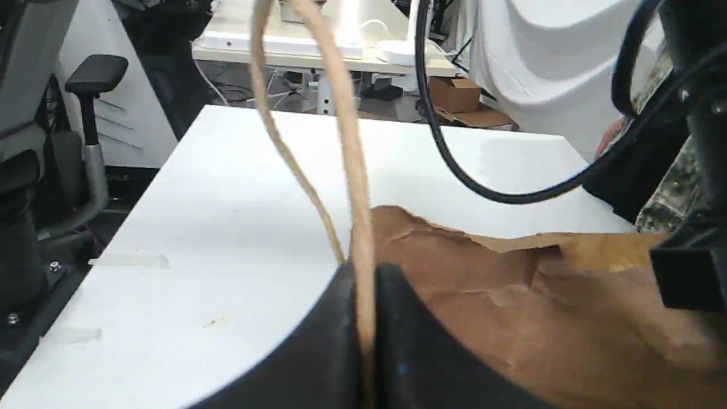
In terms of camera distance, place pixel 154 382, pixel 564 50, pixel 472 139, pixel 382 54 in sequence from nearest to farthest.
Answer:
pixel 154 382 → pixel 472 139 → pixel 382 54 → pixel 564 50

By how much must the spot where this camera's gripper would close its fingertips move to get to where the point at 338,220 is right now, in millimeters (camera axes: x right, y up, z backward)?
(-42, -27, -569)

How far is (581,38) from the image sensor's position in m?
2.371

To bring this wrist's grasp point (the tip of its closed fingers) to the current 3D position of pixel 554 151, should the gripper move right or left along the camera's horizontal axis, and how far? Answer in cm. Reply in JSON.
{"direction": "right", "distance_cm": 34.8}

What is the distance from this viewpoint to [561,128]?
2595mm

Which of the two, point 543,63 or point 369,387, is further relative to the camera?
point 543,63

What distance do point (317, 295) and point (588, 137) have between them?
2.146 m

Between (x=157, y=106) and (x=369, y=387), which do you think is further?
(x=157, y=106)

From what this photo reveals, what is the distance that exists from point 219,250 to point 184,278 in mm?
61

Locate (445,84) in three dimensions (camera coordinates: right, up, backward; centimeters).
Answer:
(46.5, 57.4, -318.2)

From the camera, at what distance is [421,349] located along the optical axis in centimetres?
7.8

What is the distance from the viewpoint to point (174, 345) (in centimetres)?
47.7

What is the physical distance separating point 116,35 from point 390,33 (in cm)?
97.5

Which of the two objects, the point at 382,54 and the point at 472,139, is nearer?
the point at 472,139

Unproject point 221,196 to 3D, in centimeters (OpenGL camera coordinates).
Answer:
(-20.4, -2.5, -71.4)

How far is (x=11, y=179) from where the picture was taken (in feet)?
1.372

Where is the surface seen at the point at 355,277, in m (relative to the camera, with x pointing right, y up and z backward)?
(-0.003, -0.020, -0.106)

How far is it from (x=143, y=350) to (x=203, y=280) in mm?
105

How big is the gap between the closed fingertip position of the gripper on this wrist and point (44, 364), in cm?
44.5

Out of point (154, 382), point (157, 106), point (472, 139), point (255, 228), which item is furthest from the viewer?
point (157, 106)

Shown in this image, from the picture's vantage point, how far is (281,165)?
0.815m

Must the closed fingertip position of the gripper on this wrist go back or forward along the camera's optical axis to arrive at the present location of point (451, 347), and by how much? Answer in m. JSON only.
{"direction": "back", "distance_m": 0.042}

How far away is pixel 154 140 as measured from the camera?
7.039ft

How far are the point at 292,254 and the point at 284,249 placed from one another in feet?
0.041

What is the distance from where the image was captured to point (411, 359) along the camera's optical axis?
7.5 cm

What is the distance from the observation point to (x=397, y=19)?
6.553ft

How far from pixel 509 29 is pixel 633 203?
240.8cm
